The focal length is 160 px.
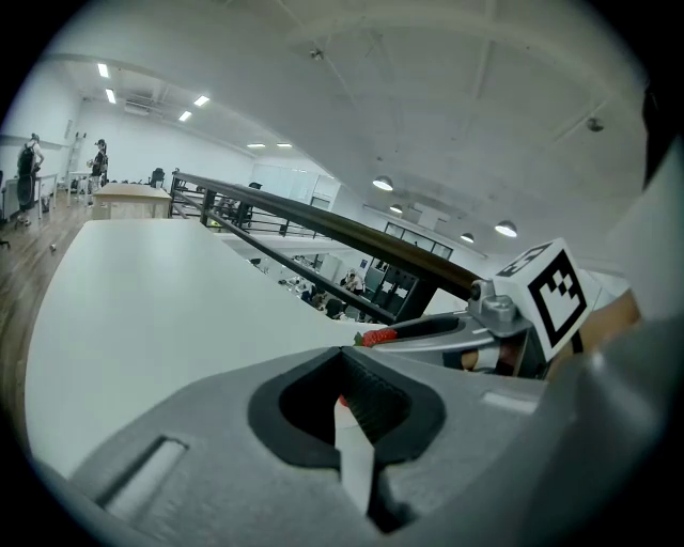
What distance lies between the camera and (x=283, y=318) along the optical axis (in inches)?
13.91

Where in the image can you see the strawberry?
(379, 335)

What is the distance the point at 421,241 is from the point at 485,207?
301.8cm

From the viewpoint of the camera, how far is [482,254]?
5.728 metres

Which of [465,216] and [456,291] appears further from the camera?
[465,216]

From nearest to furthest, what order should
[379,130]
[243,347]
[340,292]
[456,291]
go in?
[243,347] → [456,291] → [340,292] → [379,130]

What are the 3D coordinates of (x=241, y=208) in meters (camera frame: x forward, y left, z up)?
(2.623, 1.850, 1.126)

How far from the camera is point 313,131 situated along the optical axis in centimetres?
283.8

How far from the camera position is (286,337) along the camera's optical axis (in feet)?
1.005

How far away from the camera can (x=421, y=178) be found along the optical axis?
4711 millimetres

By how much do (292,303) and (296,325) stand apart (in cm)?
8.1

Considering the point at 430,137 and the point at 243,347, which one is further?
the point at 430,137

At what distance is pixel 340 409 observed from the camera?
19.5 centimetres

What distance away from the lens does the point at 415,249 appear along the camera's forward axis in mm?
419

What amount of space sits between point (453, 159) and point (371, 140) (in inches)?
88.98

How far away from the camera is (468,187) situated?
3755mm

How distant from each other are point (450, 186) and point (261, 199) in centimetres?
581.5

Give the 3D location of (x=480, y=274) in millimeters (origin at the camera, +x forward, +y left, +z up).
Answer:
(5701, -6102, -220)
